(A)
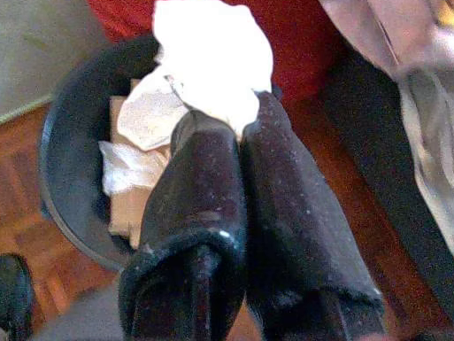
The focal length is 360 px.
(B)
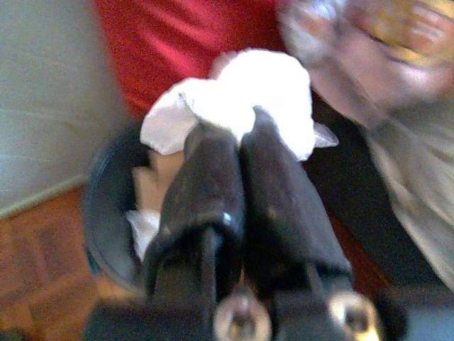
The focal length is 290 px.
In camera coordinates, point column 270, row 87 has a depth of 0.095 meters.
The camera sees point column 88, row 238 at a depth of 0.370 meters.
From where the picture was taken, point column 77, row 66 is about 0.409 meters away.
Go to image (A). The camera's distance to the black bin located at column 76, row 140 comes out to 0.463 meters.
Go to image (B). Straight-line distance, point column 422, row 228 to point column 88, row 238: 0.459 meters.
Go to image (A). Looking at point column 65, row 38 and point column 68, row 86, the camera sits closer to point column 68, row 86.
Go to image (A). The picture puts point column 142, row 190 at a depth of 0.508 meters.
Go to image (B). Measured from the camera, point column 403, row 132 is 0.321 meters away.
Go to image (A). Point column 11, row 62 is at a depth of 0.573 meters.
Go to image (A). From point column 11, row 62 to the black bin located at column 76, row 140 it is 0.235 meters.
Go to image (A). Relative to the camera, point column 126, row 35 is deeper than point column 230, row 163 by 0.382 meters.
